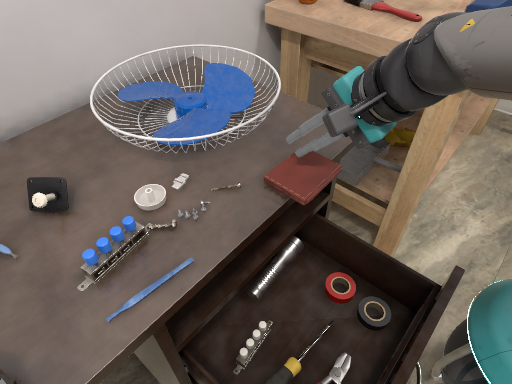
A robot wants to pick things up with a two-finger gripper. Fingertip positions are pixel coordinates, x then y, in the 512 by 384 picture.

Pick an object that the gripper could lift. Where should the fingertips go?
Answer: [[90, 247], [135, 261]]

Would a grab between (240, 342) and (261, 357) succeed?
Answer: Yes

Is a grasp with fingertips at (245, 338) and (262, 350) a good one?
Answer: Yes

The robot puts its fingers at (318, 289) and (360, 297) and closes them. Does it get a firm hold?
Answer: Yes

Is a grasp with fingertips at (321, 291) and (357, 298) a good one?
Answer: Yes

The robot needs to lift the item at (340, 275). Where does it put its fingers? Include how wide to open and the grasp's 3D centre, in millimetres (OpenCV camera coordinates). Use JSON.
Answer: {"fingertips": [[325, 276], [350, 305]], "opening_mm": 77, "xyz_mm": [171, 206, 732]}

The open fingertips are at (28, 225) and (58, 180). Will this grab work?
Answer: Yes

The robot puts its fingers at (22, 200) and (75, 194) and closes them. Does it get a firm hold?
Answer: Yes

